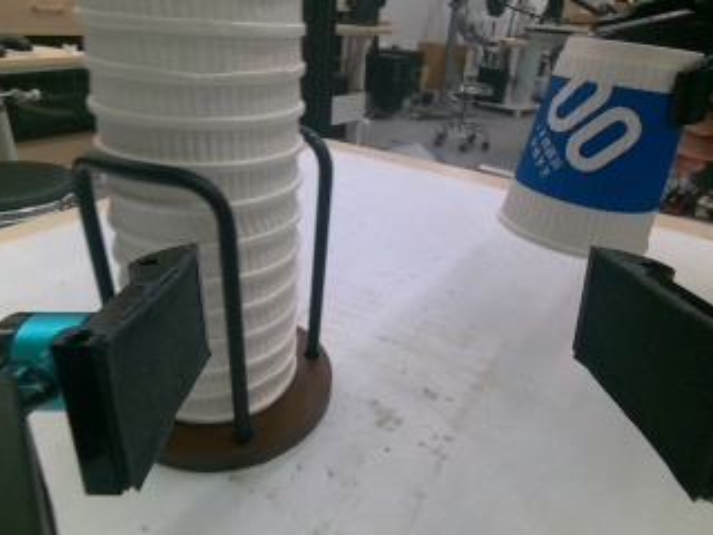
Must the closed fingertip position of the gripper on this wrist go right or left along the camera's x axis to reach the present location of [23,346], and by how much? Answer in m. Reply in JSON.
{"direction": "left", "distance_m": 0.060}

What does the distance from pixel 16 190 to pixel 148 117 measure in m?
1.098

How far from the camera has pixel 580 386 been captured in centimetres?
27.3

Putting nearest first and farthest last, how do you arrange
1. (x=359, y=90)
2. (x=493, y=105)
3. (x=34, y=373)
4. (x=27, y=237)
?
1. (x=34, y=373)
2. (x=27, y=237)
3. (x=359, y=90)
4. (x=493, y=105)

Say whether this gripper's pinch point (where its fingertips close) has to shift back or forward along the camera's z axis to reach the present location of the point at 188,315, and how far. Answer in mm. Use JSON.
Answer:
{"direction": "back", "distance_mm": 21}

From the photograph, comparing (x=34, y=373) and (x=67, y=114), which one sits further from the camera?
(x=67, y=114)

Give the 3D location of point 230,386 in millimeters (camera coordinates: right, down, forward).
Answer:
(-54, 51, 206)

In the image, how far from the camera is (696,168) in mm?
279

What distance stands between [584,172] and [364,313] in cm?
15.9

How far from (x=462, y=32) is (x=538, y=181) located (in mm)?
4244

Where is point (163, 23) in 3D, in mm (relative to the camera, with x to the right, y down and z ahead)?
(-56, -71, 139)

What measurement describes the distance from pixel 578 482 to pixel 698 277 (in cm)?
28.6

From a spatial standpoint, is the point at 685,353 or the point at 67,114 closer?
the point at 685,353

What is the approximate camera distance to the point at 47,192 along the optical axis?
102.9 centimetres

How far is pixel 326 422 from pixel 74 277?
0.217m

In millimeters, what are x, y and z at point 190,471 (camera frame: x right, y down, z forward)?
(-71, 87, 204)

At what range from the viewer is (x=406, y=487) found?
0.676 ft

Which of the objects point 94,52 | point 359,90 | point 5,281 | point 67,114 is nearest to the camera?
point 94,52

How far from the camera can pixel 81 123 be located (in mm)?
2424

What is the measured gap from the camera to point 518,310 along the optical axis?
13.36 inches

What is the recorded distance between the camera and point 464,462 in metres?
0.220

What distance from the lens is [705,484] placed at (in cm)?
6.9

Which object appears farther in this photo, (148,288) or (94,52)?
(94,52)

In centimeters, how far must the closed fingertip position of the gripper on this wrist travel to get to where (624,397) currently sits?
5.1

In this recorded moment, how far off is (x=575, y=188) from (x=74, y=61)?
157.0 cm

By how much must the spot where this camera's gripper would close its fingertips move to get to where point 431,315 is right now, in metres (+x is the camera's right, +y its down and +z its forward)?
(0.042, 0.025, 0.211)

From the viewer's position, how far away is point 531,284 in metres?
0.373
